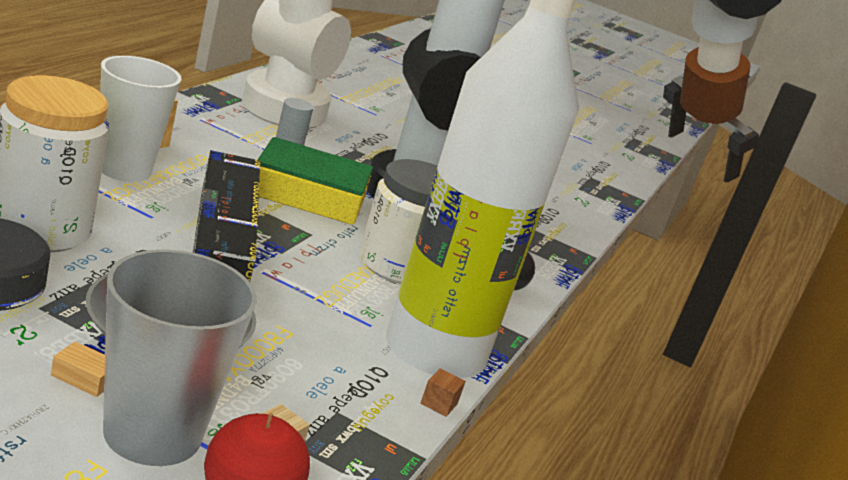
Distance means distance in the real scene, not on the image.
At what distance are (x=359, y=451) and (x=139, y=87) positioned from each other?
0.407 m

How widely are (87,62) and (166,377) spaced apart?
113.25 inches

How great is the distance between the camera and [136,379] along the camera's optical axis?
2.146ft

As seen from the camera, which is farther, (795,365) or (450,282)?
(795,365)

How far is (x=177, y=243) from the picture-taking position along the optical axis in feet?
3.106

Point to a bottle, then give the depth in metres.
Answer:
(487,196), 0.806 metres

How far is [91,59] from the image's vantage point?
3.352m

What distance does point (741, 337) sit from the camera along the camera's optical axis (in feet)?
9.481

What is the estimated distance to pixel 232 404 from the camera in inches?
30.27

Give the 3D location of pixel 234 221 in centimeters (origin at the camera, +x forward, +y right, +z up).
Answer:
(92.2, -16.0, 1.6)

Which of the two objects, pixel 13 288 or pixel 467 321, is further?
pixel 467 321

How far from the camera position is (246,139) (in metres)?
1.186

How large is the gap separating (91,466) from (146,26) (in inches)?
129.52

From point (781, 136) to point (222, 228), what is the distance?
5.872 feet

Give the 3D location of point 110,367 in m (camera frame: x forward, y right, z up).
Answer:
(0.667, -0.191, -0.078)

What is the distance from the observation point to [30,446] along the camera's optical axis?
676 mm

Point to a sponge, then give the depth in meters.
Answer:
(313, 180), 1.055 meters

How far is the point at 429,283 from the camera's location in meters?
0.848

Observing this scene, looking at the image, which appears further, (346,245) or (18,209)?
(346,245)
